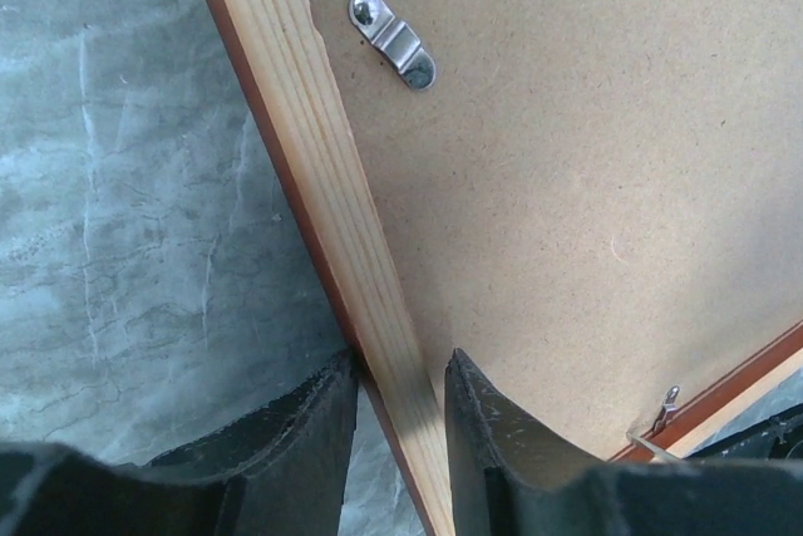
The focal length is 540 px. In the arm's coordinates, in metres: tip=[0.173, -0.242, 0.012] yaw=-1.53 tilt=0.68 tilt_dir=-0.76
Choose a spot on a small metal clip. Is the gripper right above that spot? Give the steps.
Small metal clip: pixel (385, 29)
Spot straight below the gripper: (396, 356)
Gap right in the image ≈ -0.004 m
Gap up in the image ≈ 0.081 m
Image right, in the arm's axes = (cos(yaw), sin(yaw)) = (cos(-1.53), sin(-1.53)) = (0.041, -0.999)
Image up, in the arm's axes = (-sin(yaw), cos(yaw)) = (0.999, 0.041)
Move = gap right × image right + gap up × image up = -0.004 × (0.041, -0.999) + 0.081 × (0.999, 0.041) = (0.081, 0.007) m
Target = tip + move = (0.173, -0.242) + (0.081, 0.007) = (0.254, -0.235) m
Length of the move = √(0.081² + 0.007²) = 0.081 m
Lined up (within 0.02 m)? 0.081 ≥ 0.02, so no
